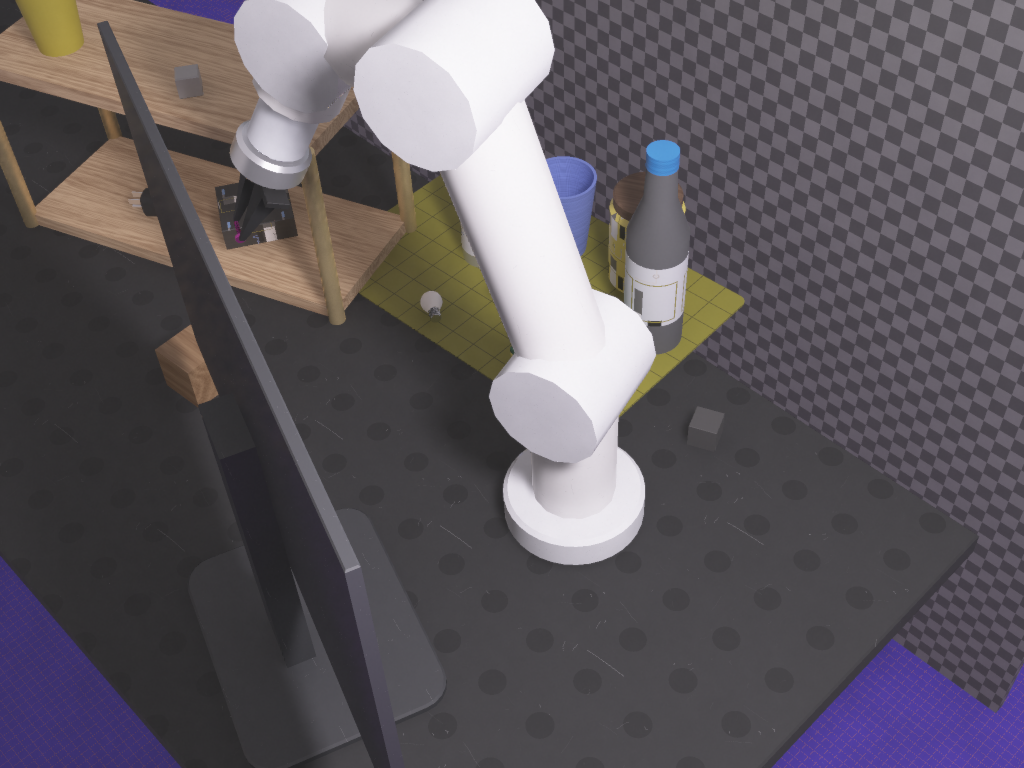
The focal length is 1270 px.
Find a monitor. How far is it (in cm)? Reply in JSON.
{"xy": [282, 534], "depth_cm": 93.7}
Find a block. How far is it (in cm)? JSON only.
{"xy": [188, 81], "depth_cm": 122.8}
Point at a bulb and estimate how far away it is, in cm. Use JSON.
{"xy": [432, 305], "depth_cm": 131.8}
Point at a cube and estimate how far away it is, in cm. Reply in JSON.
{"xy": [705, 429], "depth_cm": 118.0}
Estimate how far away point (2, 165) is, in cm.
139.2
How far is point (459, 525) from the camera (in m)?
1.15
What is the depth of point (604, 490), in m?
1.09
